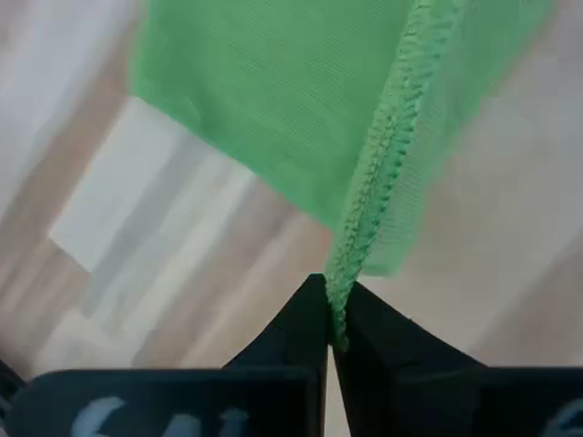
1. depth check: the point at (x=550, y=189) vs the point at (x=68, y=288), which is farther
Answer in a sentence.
The point at (x=68, y=288) is further away.
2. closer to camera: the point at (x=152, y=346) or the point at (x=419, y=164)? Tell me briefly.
The point at (x=419, y=164), I think.
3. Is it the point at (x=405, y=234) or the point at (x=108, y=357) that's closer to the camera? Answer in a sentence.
The point at (x=405, y=234) is closer to the camera.
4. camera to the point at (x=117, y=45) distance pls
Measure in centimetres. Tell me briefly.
Roughly 25.0cm from the viewpoint.
